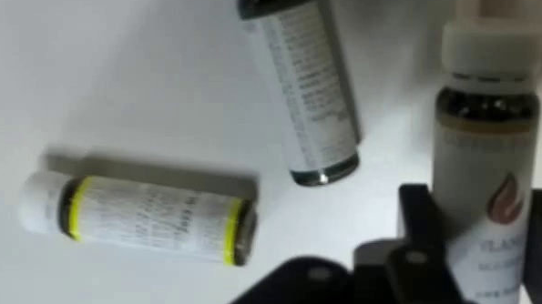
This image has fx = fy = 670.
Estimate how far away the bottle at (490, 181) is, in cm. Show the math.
True size ≈ 2.3 cm
Edges: (431, 176), (531, 185)
Apparent size = √((531 − 431)² + (185 − 176)²) = 100 px
Depth = focal length × true size ÷ apparent size = 670 × 2.3 ÷ 100 = 15.4 cm
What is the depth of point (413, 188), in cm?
16.3
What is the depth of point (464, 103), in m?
0.155
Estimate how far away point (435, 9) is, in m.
0.213
